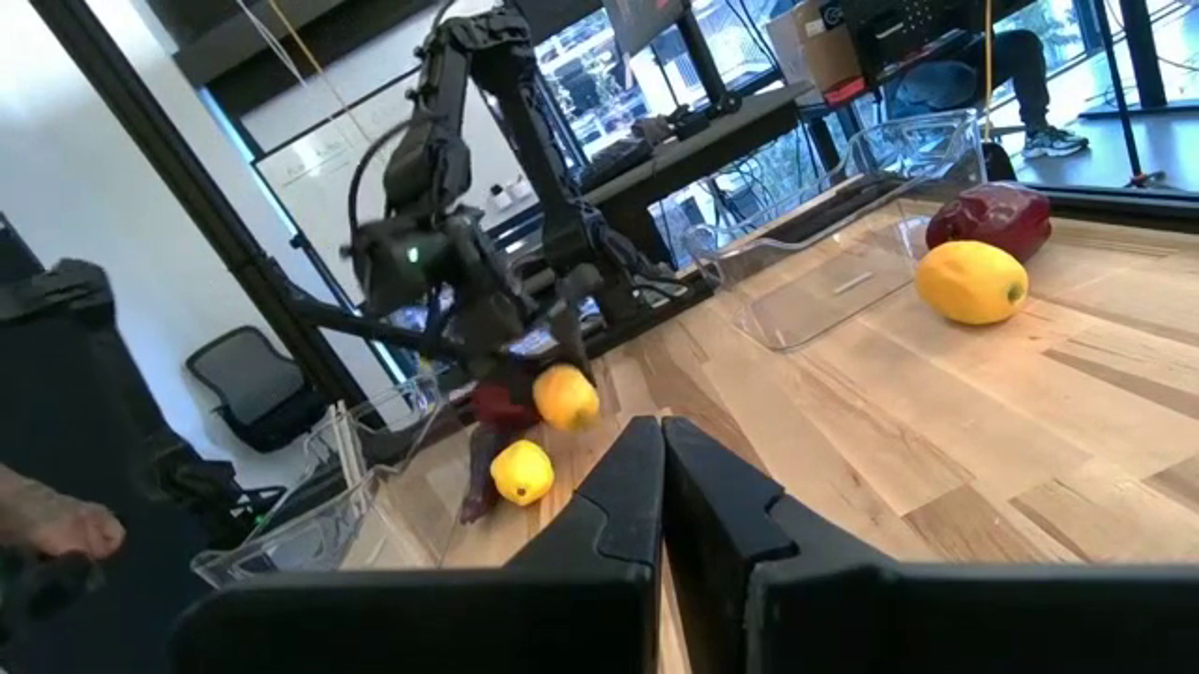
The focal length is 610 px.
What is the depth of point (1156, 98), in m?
2.502
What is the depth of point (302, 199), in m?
3.158
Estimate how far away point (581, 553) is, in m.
0.061
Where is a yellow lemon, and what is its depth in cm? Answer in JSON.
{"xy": [971, 279], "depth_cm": 41.2}
